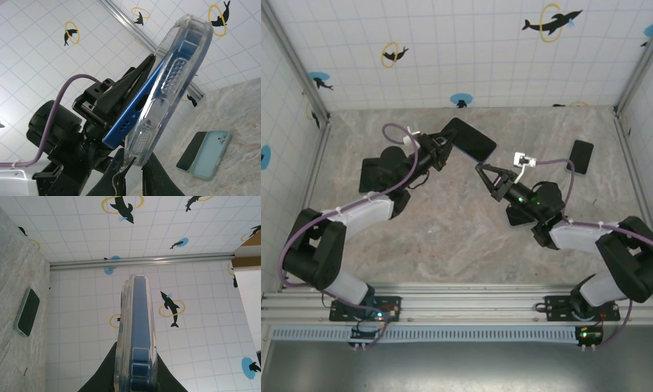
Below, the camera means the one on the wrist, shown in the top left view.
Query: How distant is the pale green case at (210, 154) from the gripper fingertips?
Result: 41.9cm.
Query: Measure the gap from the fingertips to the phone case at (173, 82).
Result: 5.7cm.
